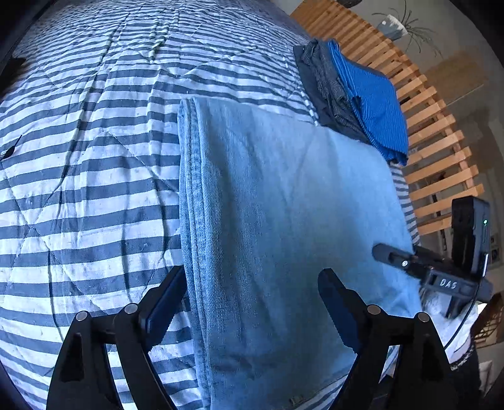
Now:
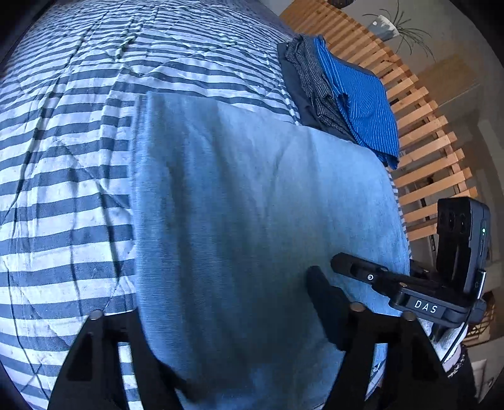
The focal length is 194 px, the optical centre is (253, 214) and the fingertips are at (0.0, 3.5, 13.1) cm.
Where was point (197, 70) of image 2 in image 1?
[228, 74]
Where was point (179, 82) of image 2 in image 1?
[213, 84]
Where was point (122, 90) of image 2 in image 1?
[163, 90]
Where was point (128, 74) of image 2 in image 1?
[167, 75]
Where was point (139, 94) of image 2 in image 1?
[181, 94]
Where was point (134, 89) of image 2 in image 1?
[173, 89]
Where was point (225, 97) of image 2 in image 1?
[254, 99]
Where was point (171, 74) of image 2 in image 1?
[205, 77]
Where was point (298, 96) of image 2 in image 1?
[315, 98]
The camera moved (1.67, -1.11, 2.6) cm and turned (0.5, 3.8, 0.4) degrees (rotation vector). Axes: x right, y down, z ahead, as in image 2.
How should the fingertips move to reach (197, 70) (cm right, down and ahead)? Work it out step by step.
In image 1: (228, 74)
Lens distortion: too large to triangulate
Estimated depth: about 17.1 cm
Right of the camera: about -6.4 cm
Down from the camera: about -16.5 cm
From the fingertips = (right, down, depth) - fingertips = (-6.4, -16.5, 17.1) - (0.0, 3.5, 13.1) = (-6.4, -20.0, 4.0) cm
Between the fingers? no
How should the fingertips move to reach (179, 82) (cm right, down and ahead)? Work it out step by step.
In image 1: (213, 84)
Lens distortion: too large to triangulate
Estimated depth: about 15.2 cm
Right of the camera: about -7.5 cm
Down from the camera: about -13.4 cm
From the fingertips = (right, down, depth) - fingertips = (-7.5, -13.4, 15.2) - (0.0, 3.5, 13.1) = (-7.5, -16.9, 2.1) cm
Between the fingers? no
